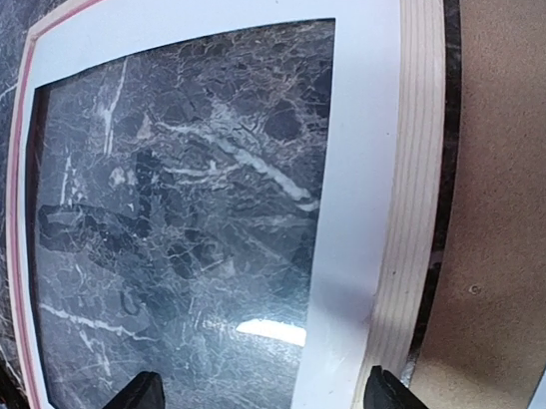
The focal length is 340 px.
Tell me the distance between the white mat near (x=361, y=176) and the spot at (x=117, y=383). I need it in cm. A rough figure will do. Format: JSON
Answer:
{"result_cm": 21}
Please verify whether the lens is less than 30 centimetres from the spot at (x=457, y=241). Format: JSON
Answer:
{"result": true}
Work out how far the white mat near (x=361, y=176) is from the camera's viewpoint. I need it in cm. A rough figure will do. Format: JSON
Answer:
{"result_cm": 12}
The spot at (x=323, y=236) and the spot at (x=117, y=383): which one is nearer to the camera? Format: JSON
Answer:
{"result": "spot at (x=323, y=236)"}
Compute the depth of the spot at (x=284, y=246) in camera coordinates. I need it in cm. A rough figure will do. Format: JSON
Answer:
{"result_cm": 14}
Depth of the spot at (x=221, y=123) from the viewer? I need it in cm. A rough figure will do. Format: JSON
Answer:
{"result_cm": 15}
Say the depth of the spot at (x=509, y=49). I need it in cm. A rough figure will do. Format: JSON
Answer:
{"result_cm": 9}
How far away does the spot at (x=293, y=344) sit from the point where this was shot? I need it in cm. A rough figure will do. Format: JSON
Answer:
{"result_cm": 14}
